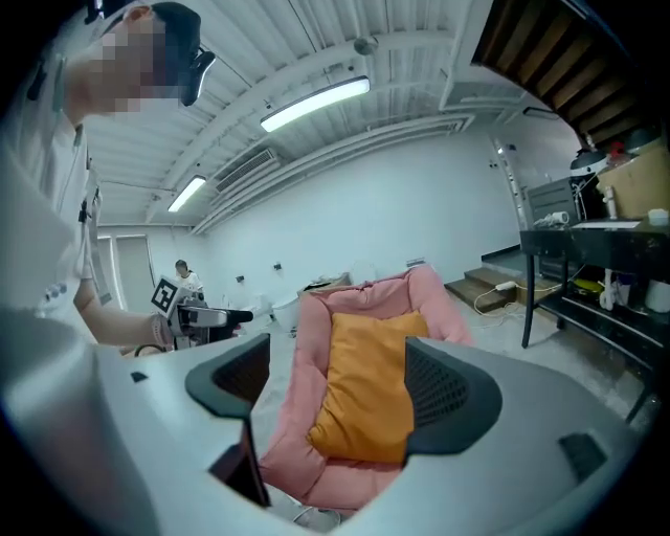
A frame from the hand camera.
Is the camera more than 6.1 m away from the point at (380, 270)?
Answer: no
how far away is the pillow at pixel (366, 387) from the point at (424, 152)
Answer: 3.09 m
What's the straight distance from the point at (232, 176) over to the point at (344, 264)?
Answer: 2.42 m
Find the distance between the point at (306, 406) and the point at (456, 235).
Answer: 2.81 m
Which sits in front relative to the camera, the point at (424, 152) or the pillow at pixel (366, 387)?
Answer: the pillow at pixel (366, 387)
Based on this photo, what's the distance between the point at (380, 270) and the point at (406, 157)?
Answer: 1.94 m
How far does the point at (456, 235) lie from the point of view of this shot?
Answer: 2.11 m
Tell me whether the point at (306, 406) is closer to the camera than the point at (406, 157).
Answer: yes
